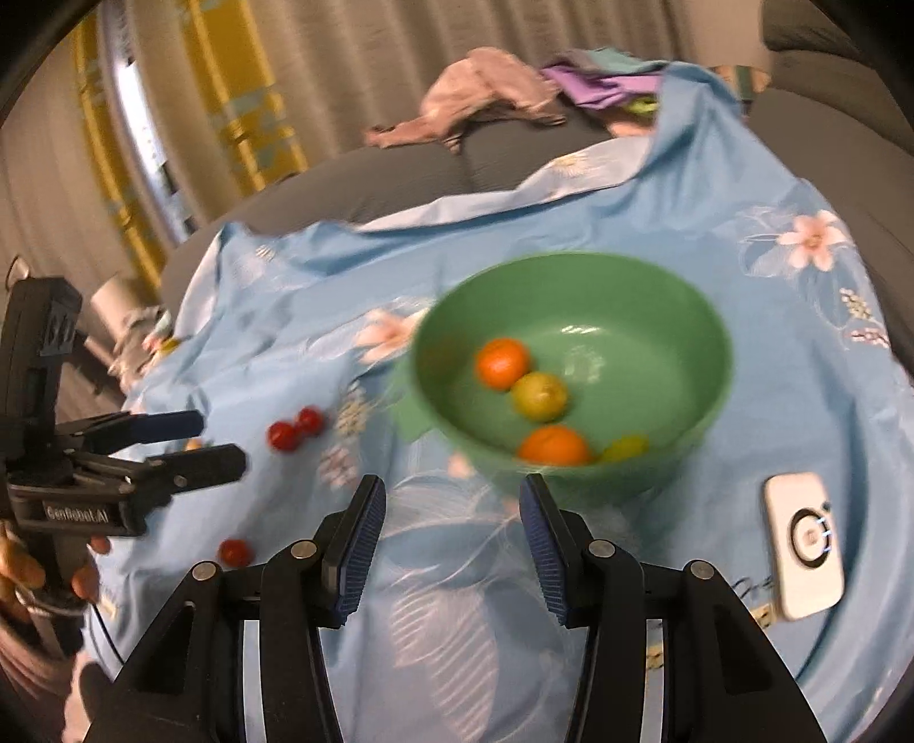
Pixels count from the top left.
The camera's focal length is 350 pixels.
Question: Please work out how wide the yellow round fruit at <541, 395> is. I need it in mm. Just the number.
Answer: 39

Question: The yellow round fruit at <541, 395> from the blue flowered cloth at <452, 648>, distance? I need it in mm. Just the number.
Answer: 164

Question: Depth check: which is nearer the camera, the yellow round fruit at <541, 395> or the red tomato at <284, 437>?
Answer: yellow round fruit

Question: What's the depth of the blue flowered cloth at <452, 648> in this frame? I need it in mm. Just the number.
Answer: 151

